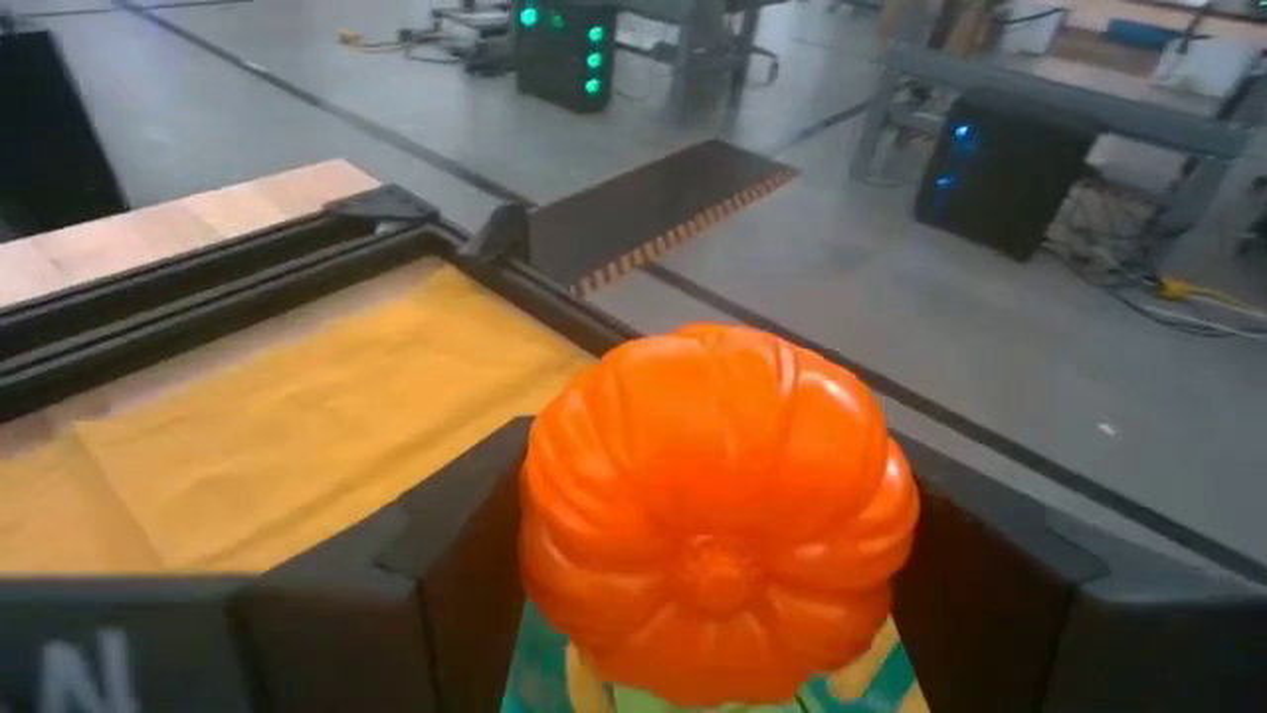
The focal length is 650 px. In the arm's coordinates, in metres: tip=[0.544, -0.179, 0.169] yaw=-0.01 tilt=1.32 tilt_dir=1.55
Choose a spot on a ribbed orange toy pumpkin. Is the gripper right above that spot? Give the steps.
Ribbed orange toy pumpkin: at (723, 502)
Spot straight below the gripper: (693, 461)
Error right in the image ≈ -0.001 m
Error up in the image ≈ -0.025 m
Image right, in the arm's axes = (cos(yaw), sin(yaw)) = (cos(-0.01), sin(-0.01)) = (1.000, -0.010)
Image up, in the arm's axes = (-sin(yaw), cos(yaw)) = (0.010, 1.000)
Move = error right · image right + error up · image up = -0.001 · (1.000, -0.010) + (-0.025) · (0.010, 1.000) = (-0.001, -0.025) m
Target = tip + move = (0.544, -0.179) + (-0.001, -0.025) = (0.543, -0.204) m
Length of the move = √((-0.001)² + (-0.025)²) = 0.025 m
Lined up (within 0.02 m)? 0.025 ≥ 0.02, so no
